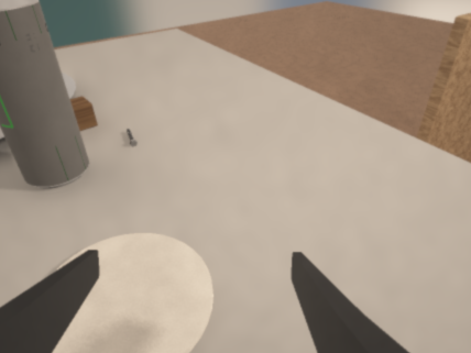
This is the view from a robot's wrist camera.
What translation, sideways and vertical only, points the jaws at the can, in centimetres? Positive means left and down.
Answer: (+12.0, -8.0)
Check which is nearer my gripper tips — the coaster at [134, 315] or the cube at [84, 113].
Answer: coaster
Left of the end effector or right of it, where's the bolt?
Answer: left
